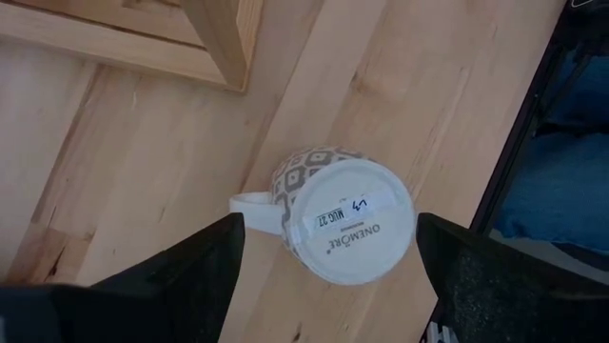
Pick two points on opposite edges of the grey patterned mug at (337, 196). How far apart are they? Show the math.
Real size: about 5.9 cm
Opposite edges: (296, 256), (365, 158)
Size in pixels = sqrt((365 - 296)^2 + (256 - 158)^2) = 120 px
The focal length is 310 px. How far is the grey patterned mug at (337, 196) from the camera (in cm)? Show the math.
Distance from the camera = focal length * real size / size in pixels = 310 * 5.9 / 120 = 15.2 cm
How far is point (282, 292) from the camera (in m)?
0.257
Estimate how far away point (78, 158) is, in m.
0.232
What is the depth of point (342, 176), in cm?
15.3
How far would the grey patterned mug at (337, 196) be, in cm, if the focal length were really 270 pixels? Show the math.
Distance from the camera = focal length * real size / size in pixels = 270 * 5.9 / 120 = 13.3 cm
